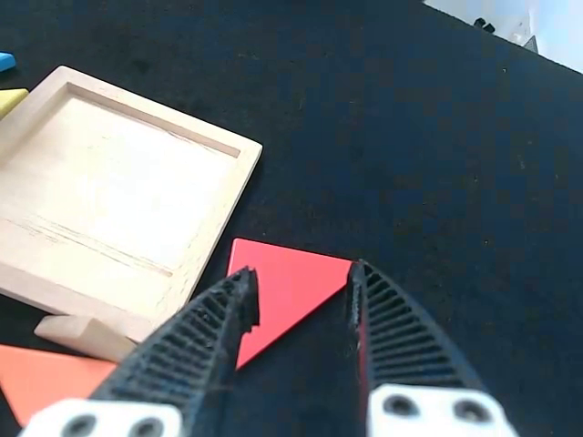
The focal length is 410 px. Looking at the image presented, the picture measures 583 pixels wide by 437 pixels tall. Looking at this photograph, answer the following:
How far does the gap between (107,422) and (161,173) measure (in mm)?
151

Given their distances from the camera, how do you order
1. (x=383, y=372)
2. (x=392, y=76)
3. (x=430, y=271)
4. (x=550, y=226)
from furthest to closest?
1. (x=392, y=76)
2. (x=550, y=226)
3. (x=430, y=271)
4. (x=383, y=372)

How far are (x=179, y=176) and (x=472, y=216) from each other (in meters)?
0.168

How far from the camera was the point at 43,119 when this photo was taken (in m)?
0.209

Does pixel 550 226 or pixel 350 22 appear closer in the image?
pixel 550 226

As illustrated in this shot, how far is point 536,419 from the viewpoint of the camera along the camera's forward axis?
19.0 cm

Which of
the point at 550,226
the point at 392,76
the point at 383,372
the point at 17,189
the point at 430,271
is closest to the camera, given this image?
the point at 383,372

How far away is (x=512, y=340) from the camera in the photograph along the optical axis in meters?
0.208

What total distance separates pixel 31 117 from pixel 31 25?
0.079 meters

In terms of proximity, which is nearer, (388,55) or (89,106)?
(89,106)

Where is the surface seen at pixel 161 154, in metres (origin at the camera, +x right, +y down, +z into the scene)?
(-0.065, -0.030, 0.216)

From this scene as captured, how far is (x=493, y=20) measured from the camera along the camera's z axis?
31.85 inches

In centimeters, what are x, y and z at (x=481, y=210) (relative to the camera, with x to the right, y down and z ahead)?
(11.6, -0.1, 24.8)

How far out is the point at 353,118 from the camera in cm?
26.3

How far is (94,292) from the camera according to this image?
0.172 meters

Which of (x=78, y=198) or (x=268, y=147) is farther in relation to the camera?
(x=268, y=147)

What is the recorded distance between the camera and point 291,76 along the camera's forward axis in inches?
10.65

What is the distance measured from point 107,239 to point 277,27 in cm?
19.3

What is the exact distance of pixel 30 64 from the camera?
0.229 meters

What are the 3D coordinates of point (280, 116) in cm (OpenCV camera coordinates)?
(-0.4, -5.8, 25.0)

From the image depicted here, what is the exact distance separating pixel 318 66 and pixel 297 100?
0.126ft

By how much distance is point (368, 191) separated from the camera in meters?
0.236

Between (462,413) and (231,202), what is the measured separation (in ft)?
0.481
